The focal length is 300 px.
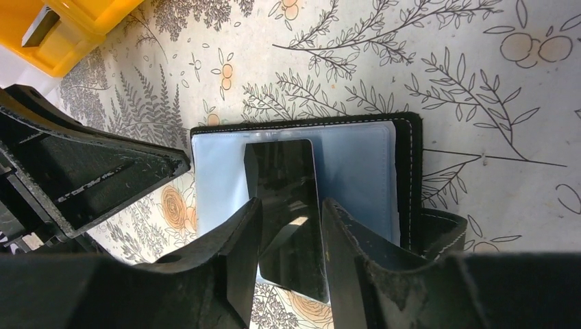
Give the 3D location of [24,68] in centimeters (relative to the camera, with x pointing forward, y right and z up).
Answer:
(31.9, -29.2, 10.7)

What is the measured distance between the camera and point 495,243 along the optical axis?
11.5 cm

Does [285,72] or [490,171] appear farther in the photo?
[285,72]

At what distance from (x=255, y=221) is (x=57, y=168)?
142 mm

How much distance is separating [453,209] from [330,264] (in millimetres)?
56

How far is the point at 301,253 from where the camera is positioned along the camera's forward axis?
0.156 meters

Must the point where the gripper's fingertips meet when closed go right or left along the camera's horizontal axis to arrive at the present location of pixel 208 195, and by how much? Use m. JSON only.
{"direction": "left", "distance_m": 0.057}

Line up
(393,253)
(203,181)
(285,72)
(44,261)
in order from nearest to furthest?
1. (44,261)
2. (393,253)
3. (285,72)
4. (203,181)

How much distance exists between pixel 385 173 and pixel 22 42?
33.5cm

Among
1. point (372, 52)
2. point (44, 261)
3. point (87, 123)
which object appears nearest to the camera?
point (44, 261)

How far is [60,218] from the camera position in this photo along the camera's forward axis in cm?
17.5

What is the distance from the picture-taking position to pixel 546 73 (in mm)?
97

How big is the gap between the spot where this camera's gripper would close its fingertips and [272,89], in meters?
0.067

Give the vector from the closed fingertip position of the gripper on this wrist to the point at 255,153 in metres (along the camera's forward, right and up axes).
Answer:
(0.018, -0.020, 0.026)

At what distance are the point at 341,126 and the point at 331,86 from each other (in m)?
0.023

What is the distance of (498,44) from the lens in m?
0.104

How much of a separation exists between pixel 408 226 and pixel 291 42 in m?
0.109

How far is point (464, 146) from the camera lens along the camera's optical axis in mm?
115

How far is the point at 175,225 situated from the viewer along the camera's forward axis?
0.263m

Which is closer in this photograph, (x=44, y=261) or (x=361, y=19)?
(x=44, y=261)

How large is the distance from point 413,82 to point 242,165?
10.3 centimetres

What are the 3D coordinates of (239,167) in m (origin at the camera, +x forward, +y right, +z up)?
(0.179, -0.033, 0.000)

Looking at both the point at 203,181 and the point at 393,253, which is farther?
the point at 203,181

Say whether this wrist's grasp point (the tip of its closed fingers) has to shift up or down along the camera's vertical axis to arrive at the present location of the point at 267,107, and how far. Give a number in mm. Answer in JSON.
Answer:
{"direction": "up", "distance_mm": 54}

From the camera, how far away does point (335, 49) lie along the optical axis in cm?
14.2

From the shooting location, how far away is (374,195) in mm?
130

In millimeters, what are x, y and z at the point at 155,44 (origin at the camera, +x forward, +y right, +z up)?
(236, -110, 99)
